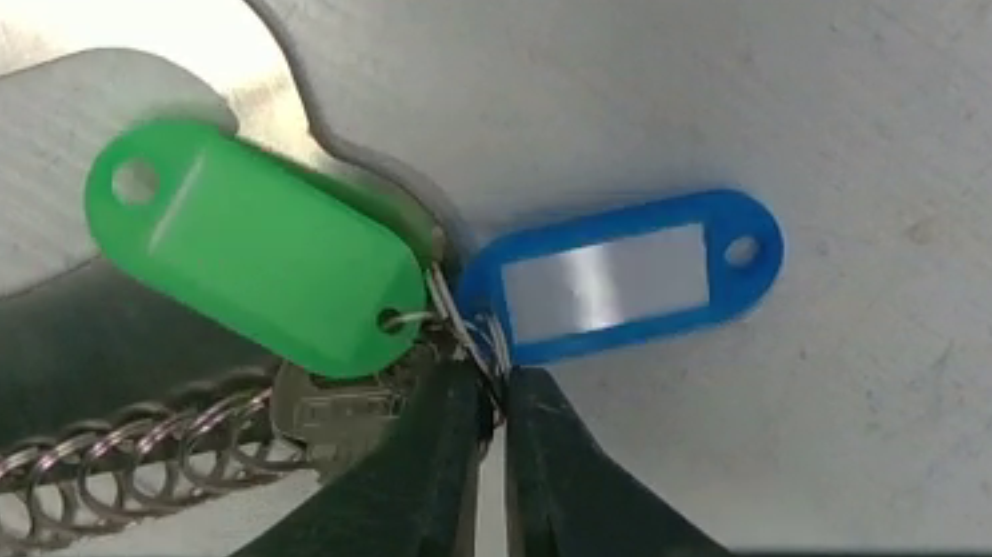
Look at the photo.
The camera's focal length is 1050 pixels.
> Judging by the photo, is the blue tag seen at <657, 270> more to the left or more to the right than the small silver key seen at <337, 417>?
right
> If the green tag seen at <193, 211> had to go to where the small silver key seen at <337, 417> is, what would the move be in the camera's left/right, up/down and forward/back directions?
right by 1.7 centimeters, down by 3.1 centimeters, forward by 1.7 centimeters
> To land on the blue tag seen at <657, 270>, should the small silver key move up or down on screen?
up
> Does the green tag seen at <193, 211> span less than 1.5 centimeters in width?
nope
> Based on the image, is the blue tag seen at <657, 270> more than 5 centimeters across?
nope
